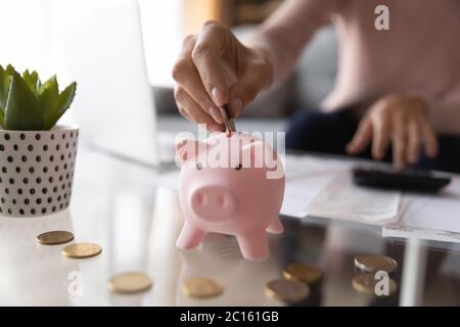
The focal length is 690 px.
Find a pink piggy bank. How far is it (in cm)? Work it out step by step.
Position in the image: (230, 191)
Endpoints: (211, 135), (255, 260)
Span in the image = sqrt((255 - 211)^2 + (260 - 135)^2) = 133 px
Real span: about 9.6 cm
Depth = focal length * real span / span in the image = 690 * 9.6 / 133 = 49.8 cm
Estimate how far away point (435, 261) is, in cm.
52.3
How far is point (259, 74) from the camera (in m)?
0.66
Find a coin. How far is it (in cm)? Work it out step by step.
Position in the image: (130, 282)
Endpoints: (107, 284), (151, 281)
Span in the image = sqrt((151 - 107)^2 + (284 - 281)^2) = 44 px
Real span: about 3.0 cm
Depth = focal length * real span / span in the image = 690 * 3.0 / 44 = 47.0 cm
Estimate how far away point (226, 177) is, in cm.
49.5
